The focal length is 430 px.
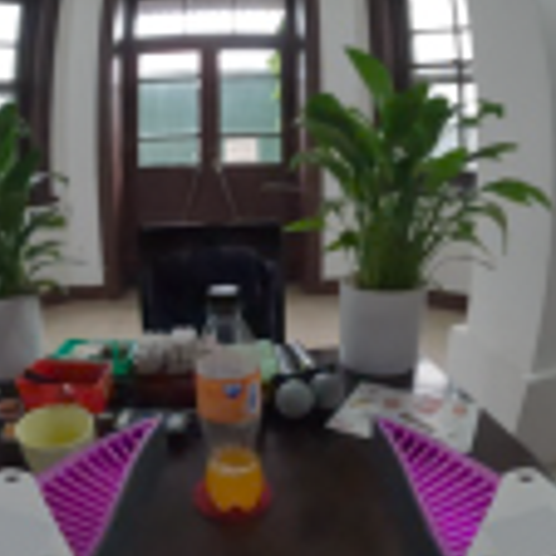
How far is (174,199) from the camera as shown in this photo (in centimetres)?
376.0

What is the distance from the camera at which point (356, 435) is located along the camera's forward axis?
1.848ft

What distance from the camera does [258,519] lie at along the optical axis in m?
0.406

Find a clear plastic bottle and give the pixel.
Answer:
(233, 396)

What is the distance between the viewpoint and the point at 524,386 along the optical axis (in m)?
1.198

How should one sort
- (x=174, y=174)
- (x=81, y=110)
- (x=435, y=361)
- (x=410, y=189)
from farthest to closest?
(x=174, y=174), (x=81, y=110), (x=435, y=361), (x=410, y=189)

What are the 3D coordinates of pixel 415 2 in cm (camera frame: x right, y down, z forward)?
(122.0, -235.4, 301.5)

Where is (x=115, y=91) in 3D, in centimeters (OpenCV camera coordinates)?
(-137.3, -157.4, 321.6)

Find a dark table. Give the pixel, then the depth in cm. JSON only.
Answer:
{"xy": [253, 553], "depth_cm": 35.6}

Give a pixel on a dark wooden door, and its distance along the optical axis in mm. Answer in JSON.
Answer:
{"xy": [209, 91], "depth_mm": 3518}

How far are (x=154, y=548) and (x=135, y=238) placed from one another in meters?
3.693

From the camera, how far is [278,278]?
1.188 metres

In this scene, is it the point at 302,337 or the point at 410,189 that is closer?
the point at 410,189

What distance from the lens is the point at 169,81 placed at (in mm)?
3473

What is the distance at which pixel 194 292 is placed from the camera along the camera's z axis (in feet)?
3.910

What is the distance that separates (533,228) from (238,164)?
2.911 m

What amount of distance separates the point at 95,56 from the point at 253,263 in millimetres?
2958

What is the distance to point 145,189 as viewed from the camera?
12.189 ft

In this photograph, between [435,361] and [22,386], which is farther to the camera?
[435,361]

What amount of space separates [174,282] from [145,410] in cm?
63.4
